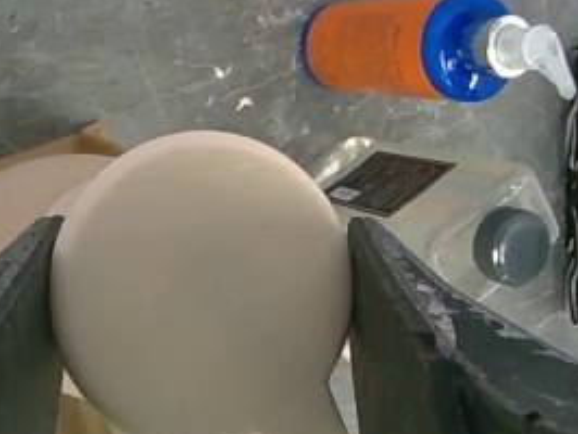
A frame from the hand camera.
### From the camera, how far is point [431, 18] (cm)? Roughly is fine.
Roughly 41 centimetres

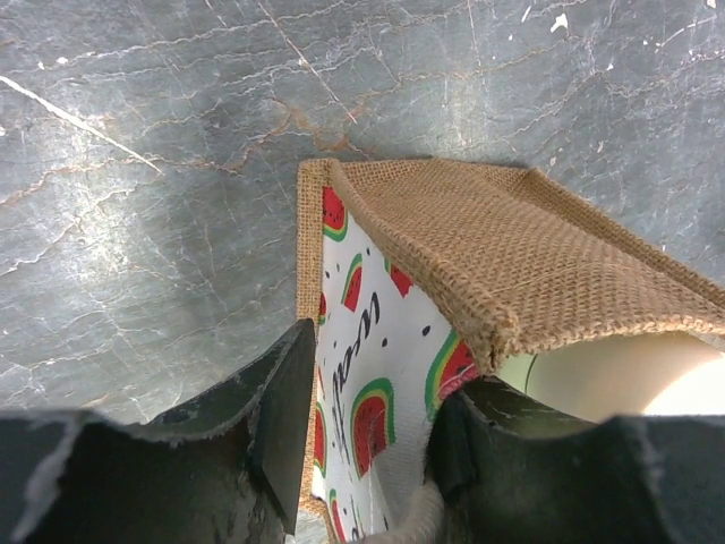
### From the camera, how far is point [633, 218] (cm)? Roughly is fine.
Roughly 31 centimetres

